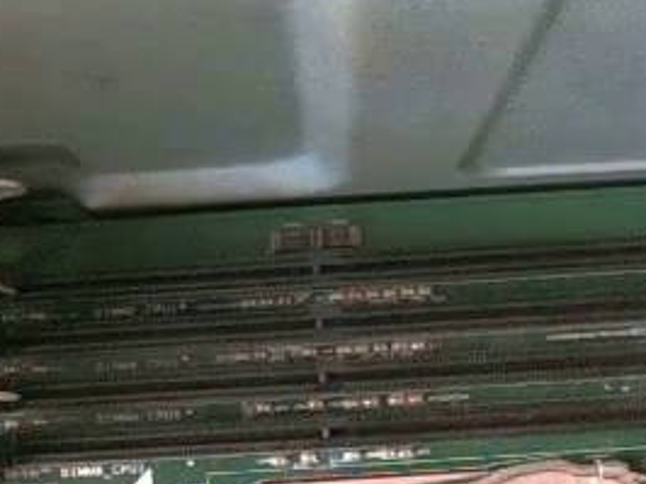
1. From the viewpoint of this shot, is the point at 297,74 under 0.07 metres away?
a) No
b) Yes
a
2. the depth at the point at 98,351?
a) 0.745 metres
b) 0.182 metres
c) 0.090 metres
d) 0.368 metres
b
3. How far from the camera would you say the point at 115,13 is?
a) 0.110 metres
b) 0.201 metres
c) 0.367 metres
a
